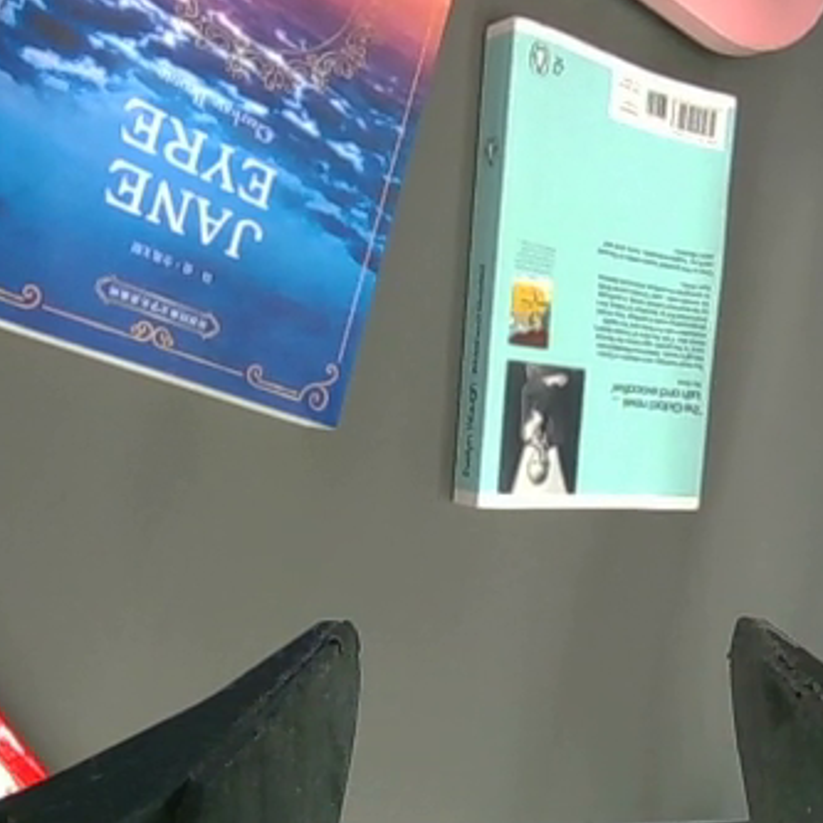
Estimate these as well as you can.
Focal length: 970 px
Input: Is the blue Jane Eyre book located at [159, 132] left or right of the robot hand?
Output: left
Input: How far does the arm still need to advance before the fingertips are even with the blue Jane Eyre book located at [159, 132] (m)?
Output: 0.191 m
